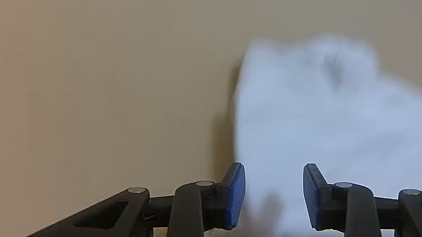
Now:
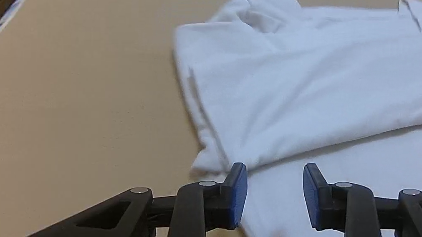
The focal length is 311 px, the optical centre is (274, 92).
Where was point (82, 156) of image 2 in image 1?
[75, 152]
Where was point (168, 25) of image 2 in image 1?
[228, 32]
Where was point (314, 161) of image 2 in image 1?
out of view
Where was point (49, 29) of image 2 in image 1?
out of view
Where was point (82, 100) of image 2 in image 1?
[100, 80]
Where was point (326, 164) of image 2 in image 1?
out of view
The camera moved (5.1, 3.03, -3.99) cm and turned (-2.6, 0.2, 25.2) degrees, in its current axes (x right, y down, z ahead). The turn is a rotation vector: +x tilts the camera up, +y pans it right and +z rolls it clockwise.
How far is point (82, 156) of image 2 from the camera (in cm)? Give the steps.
Same point in image 1: (75, 152)
Lens distortion: too large to triangulate
Estimated depth ≈ 20.5 cm
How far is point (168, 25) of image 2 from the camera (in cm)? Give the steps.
Same point in image 1: (228, 32)
Lens distortion: too large to triangulate
Estimated depth ≈ 32.6 cm
